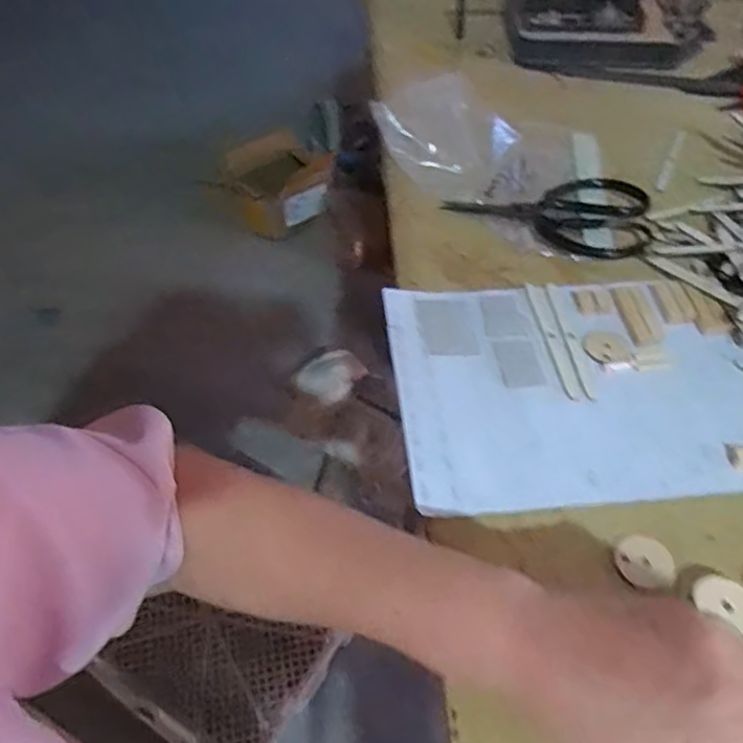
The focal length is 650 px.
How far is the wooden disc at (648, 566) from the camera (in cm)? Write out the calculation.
Edge pixels: (613, 562), (674, 562)
Real span parallel to the image plane ≈ 3.6 cm
Apparent span = 674 − 613 = 61 px
Distance = focal length × real span / apparent span = 650 × 3.6 / 61 = 38.4 cm
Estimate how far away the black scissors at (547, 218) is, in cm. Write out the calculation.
Edge pixels: (440, 206), (649, 206)
Real span parallel to the image plane ≈ 19.3 cm
Apparent span = 649 − 440 = 209 px
Distance = focal length × real span / apparent span = 650 × 19.3 / 209 = 60.0 cm
